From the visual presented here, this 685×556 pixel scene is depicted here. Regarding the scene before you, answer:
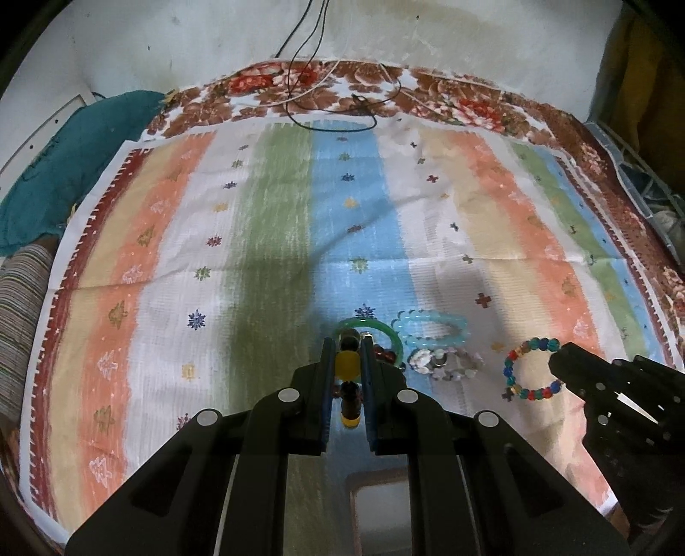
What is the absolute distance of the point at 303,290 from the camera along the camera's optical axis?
28.1 centimetres

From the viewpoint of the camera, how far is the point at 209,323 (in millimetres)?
250

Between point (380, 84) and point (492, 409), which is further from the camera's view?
point (380, 84)

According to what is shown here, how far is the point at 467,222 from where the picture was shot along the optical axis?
347mm

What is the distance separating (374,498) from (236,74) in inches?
38.66

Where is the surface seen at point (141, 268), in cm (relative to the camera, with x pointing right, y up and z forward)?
(-28.2, 1.9, 27.9)

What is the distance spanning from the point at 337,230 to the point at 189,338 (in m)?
0.218

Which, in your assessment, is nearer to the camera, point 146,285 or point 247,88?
point 146,285

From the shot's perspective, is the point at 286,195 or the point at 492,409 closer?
the point at 492,409

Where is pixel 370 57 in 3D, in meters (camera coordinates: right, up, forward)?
(0.073, 0.691, 0.585)

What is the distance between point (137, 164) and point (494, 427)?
70.9 cm

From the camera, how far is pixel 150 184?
375 millimetres

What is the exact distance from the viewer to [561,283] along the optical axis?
30.5cm

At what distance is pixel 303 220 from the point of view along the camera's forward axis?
334 mm

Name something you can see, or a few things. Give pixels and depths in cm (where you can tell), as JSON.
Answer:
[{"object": "black-and-yellow bead bracelet", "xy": [347, 367]}, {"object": "clear box", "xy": [379, 509]}, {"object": "striped cloth", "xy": [266, 240], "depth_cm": 31.5}, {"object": "striped fabric", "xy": [22, 329]}, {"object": "pale stone bracelet", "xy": [445, 364]}, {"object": "teal cushion", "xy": [73, 167]}]

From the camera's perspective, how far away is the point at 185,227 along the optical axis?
320mm

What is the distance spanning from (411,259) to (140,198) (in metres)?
0.476

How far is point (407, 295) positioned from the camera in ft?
0.928
